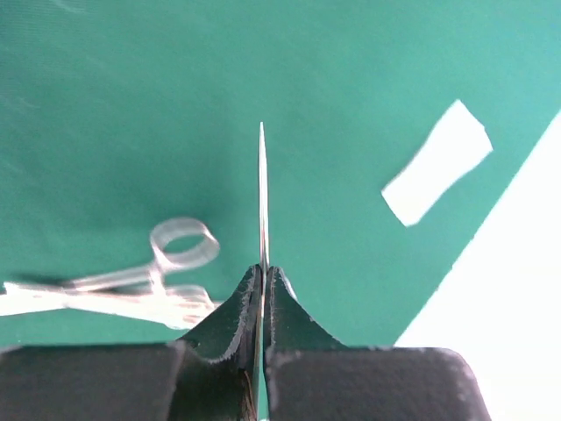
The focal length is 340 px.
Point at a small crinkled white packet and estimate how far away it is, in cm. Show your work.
Location: (457, 145)
Endpoints: (391, 208), (478, 121)
Apparent size = sqrt((478 - 391)^2 + (208 - 121)^2) = 123 px
Real size ≈ 6.7 cm
Depth = focal length * real size / apparent size = 340 * 6.7 / 123 = 18.5 cm
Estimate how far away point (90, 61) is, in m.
0.11
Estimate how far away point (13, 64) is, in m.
0.10
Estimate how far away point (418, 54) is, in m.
0.15
